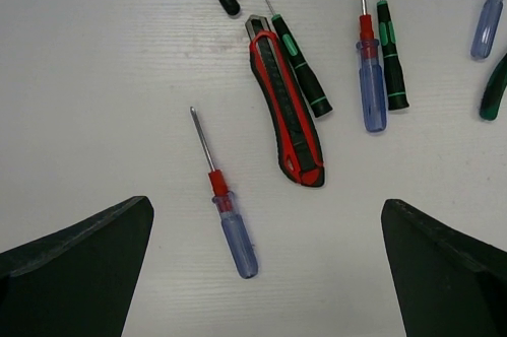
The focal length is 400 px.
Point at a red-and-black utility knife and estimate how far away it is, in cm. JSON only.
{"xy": [297, 137], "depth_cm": 34.6}
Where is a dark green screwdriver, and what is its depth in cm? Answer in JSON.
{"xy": [315, 94], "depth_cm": 34.8}
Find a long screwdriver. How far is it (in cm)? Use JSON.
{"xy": [371, 78], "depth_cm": 34.9}
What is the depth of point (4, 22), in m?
0.354
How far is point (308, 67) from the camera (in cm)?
35.0
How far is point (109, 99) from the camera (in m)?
0.360
